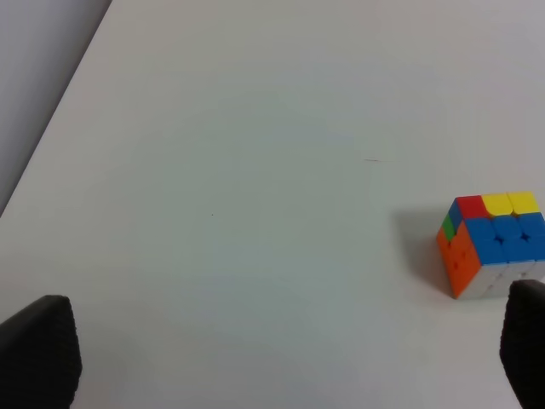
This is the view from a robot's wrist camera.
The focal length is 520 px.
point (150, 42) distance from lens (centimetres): 53.3
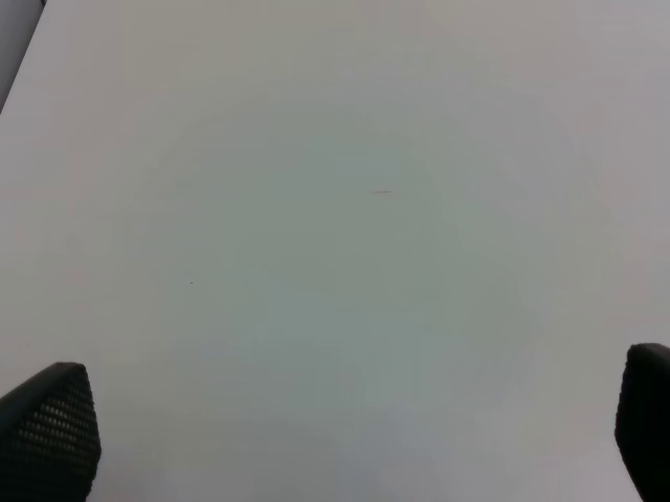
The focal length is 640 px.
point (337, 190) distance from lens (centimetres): 45.8
